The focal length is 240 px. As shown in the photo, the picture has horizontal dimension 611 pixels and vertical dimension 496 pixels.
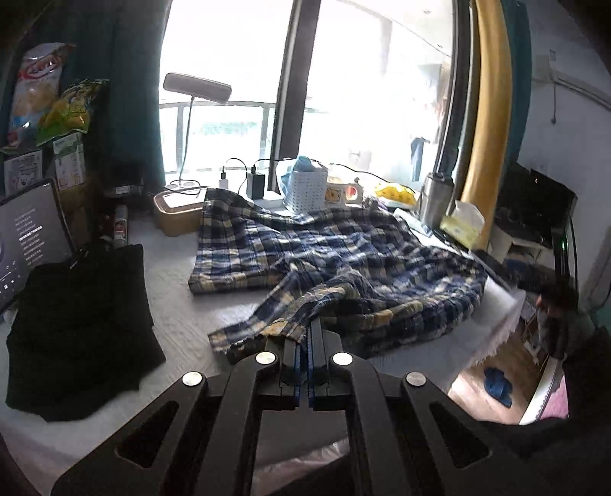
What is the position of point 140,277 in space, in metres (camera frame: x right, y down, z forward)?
(-0.243, 0.037, 0.288)

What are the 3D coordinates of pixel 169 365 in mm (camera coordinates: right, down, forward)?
(-146, 123, 205)

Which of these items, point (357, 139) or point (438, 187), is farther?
point (357, 139)

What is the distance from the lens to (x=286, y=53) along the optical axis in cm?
50.2

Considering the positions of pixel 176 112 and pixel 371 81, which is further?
pixel 371 81

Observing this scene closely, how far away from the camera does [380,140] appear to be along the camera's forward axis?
2161mm

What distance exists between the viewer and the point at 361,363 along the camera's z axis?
0.079 metres

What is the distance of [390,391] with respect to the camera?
0.221 feet

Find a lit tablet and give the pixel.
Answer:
[27,237]

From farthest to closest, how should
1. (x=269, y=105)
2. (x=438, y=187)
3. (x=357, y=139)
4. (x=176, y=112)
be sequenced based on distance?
(x=357, y=139)
(x=269, y=105)
(x=176, y=112)
(x=438, y=187)

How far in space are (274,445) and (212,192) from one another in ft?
1.459

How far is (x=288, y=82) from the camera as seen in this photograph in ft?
1.754

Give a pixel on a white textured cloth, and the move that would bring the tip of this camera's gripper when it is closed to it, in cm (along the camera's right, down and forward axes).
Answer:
[183,313], offset (-15.8, 4.5, 14.6)

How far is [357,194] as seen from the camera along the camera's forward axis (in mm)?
687

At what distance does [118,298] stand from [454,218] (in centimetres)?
76.3

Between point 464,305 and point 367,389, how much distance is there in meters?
0.309

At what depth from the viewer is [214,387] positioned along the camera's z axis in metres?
0.068

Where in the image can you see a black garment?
[76,324]

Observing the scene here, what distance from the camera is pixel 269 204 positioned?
2.034 ft

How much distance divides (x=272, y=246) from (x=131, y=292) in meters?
0.249
